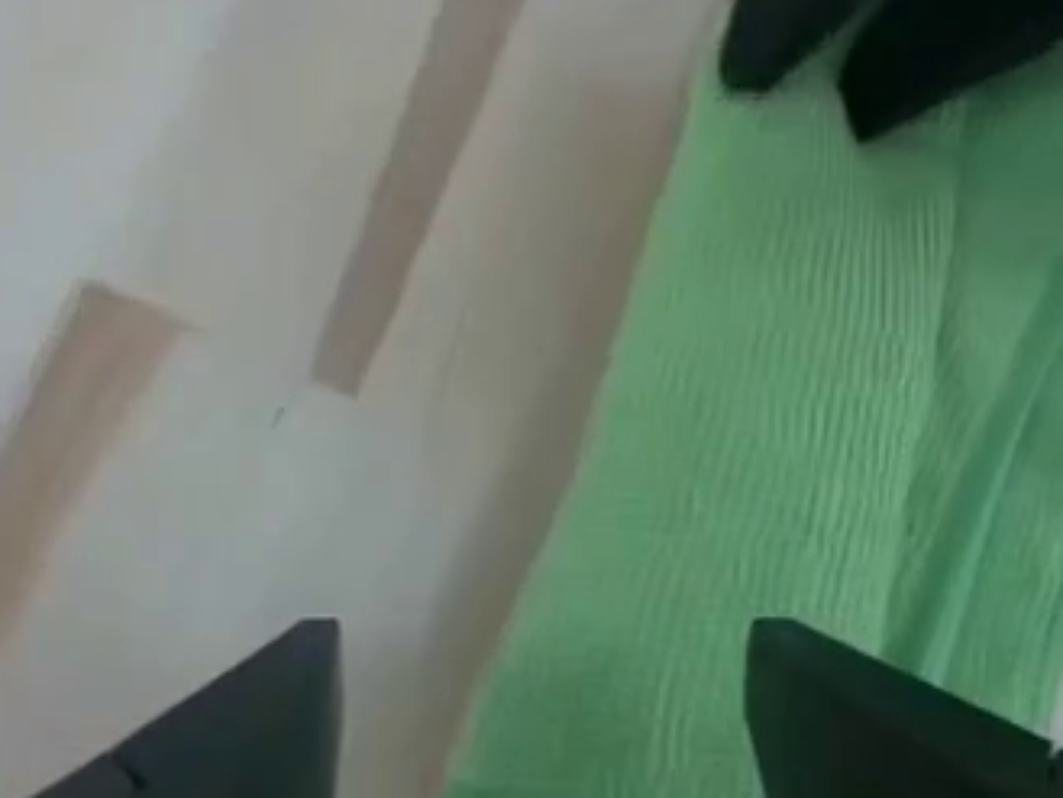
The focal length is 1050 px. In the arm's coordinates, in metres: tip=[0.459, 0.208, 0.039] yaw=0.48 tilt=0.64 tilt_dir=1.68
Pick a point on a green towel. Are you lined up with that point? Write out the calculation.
Green towel: pixel (906, 295)
Going straight down, the gripper lands at: (426, 674)
Gap right in the picture ≈ 0.088 m
Gap up in the picture ≈ 0.069 m
Picture right, in the arm's axes = (cos(yaw), sin(yaw)) = (cos(0.48), sin(0.48)) = (0.887, 0.462)
Picture up, in the arm's axes = (-sin(yaw), cos(yaw)) = (-0.462, 0.887)
Move = gap right × picture right + gap up × picture up = 0.088 × (0.887, 0.462) + 0.069 × (-0.462, 0.887) = (0.046, 0.102) m
Goal = tip + move = (0.459, 0.208) + (0.046, 0.102) = (0.505, 0.310) m
Length of the move = √(0.046² + 0.102²) = 0.112 m
Lined up (within 0.02 m)? 0.112 ≥ 0.02, so no
